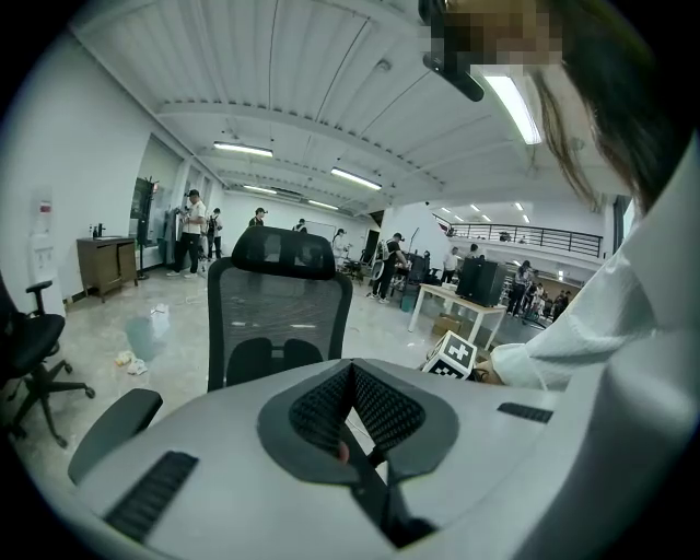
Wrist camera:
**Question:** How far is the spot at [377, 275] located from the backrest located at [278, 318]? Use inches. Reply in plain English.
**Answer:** Between the spot at [377, 275] and the backrest located at [278, 318], the distance is 131.9 inches.

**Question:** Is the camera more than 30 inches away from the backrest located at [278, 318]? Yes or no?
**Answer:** No

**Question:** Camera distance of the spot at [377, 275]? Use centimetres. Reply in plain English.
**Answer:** The depth of the spot at [377, 275] is 376.4 centimetres.

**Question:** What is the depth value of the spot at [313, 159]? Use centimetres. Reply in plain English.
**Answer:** From the lens, the spot at [313, 159] is about 335.5 centimetres away.

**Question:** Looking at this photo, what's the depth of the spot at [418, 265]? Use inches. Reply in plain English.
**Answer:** The spot at [418, 265] lies at roughly 164.1 inches from the camera.

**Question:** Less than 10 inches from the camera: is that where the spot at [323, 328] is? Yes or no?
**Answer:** No

